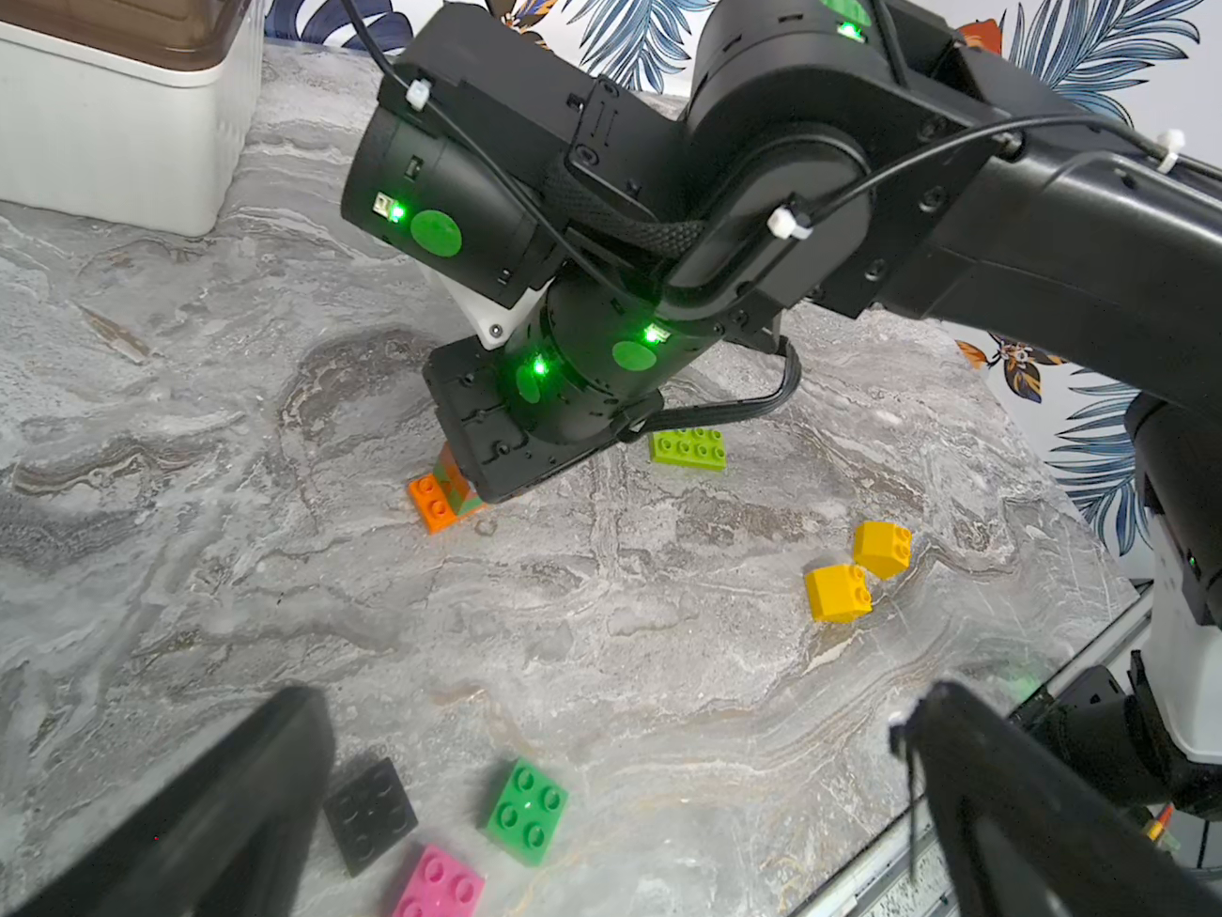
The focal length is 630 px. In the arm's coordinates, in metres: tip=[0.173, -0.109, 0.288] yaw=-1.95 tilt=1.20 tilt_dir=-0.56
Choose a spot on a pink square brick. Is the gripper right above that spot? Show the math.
Pink square brick: at (442, 893)
Where the gripper would land: (380, 856)
Gap right in the picture ≈ 0.030 m
Gap up in the picture ≈ -0.012 m
Picture right, in the arm's axes = (cos(yaw), sin(yaw)) = (cos(-1.95), sin(-1.95)) = (-0.370, -0.929)
Picture up, in the arm's axes = (-sin(yaw), cos(yaw)) = (0.929, -0.370)
Move = gap right · picture right + gap up · picture up = 0.030 · (-0.370, -0.929) + (-0.012) · (0.929, -0.370) = (-0.022, -0.023) m
New position = tip + move = (0.173, -0.109) + (-0.022, -0.023) = (0.151, -0.132) m
Length of the move = √((-0.022)² + (-0.023)²) = 0.032 m
Lined up (within 0.02 m)? 0.032 ≥ 0.02, so no
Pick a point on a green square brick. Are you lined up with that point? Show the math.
Green square brick: at (530, 807)
Where the gripper would land: (380, 856)
Gap right in the picture ≈ 0.067 m
Gap up in the picture ≈ 0.020 m
Picture right, in the arm's axes = (cos(yaw), sin(yaw)) = (cos(-1.95), sin(-1.95)) = (-0.370, -0.929)
Picture up, in the arm's axes = (-sin(yaw), cos(yaw)) = (0.929, -0.370)
Move = gap right · picture right + gap up · picture up = 0.067 · (-0.370, -0.929) + 0.020 · (0.929, -0.370) = (-0.006, -0.070) m
New position = tip + move = (0.173, -0.109) + (-0.006, -0.070) = (0.167, -0.179) m
Length of the move = √((-0.006)² + (-0.070)²) = 0.070 m
Lined up (within 0.02 m)? 0.070 ≥ 0.02, so no
